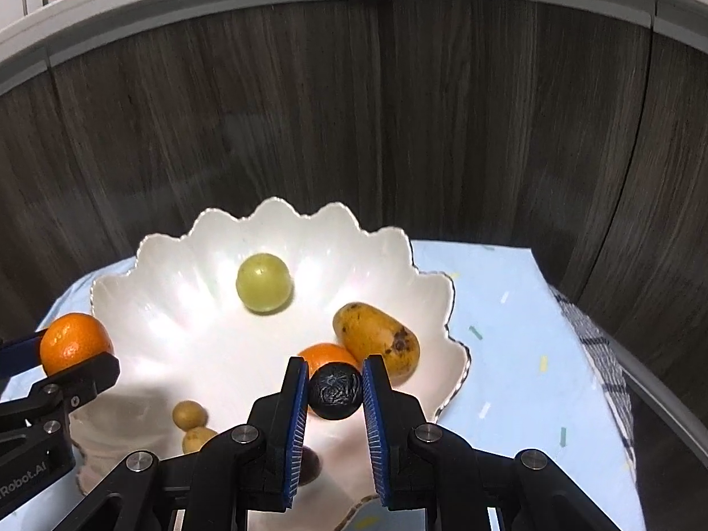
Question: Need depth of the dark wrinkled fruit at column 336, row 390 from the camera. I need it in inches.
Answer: 4.3 in

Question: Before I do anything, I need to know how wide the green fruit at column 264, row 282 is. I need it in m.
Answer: 0.046 m

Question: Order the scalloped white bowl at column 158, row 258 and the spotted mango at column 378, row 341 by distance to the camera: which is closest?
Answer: The spotted mango

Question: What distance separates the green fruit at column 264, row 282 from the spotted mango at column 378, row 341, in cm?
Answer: 11.4 cm

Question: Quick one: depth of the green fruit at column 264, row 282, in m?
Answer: 0.275 m

